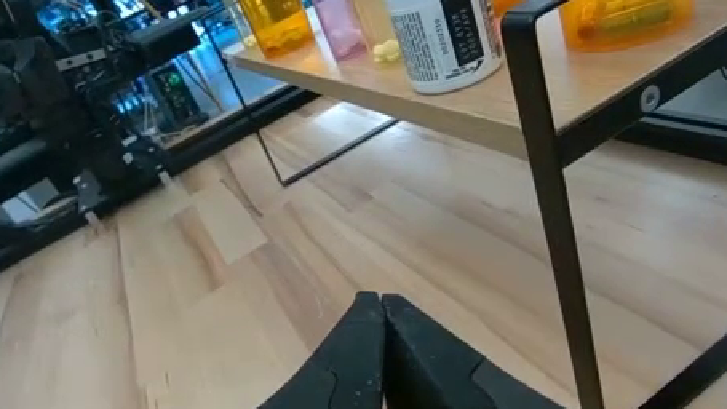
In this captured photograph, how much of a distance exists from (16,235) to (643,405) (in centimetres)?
70.4

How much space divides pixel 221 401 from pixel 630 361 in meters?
0.228

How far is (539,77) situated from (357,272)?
25.8 cm

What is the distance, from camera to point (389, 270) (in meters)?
0.366

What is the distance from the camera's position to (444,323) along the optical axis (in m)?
0.307

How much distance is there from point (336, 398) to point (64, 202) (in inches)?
32.84

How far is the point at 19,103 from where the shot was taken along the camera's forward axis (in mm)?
494

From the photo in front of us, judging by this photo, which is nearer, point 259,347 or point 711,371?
point 711,371

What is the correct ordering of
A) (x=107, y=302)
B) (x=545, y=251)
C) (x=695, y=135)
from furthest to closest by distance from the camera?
(x=107, y=302)
(x=695, y=135)
(x=545, y=251)

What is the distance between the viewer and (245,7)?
0.355 m

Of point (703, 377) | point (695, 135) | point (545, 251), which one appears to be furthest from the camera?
point (695, 135)

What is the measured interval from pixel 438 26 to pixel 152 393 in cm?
29.8

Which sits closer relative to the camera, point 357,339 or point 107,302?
point 357,339

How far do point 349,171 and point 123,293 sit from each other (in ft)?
0.802

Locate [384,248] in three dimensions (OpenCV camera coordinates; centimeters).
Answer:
(1.5, 3.3, 38.9)

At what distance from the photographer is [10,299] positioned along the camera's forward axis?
55.1cm

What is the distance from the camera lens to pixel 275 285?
1.306ft

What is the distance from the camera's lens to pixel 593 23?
17.4 cm

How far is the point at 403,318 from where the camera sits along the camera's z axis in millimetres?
91

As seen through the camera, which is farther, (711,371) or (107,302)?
(107,302)

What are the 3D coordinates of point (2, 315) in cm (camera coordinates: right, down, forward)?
(-38.5, 11.8, 52.8)

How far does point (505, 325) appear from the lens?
29.1 centimetres

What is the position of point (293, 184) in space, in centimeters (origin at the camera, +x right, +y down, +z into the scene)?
(-7.4, -2.1, 54.2)
